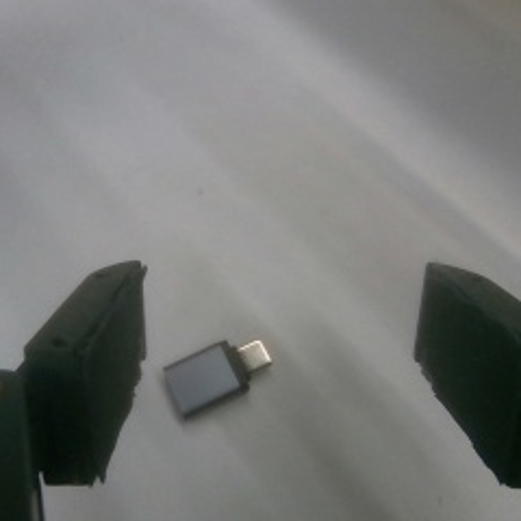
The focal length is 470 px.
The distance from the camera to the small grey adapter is 12 cm.
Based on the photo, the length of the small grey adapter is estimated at 3 cm.
